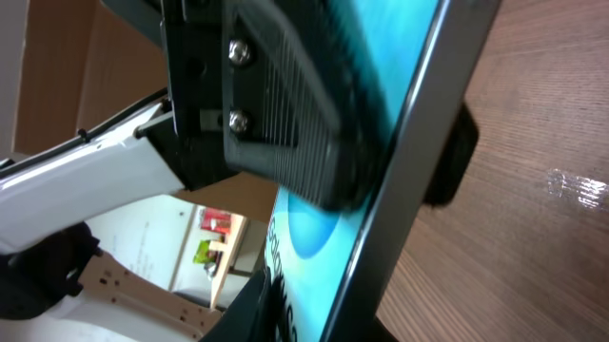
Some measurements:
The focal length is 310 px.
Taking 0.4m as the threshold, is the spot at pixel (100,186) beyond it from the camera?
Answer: no
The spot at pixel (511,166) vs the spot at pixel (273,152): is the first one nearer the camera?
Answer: no
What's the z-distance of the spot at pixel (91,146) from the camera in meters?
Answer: 0.213m
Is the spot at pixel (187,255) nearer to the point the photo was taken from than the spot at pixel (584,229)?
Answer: no
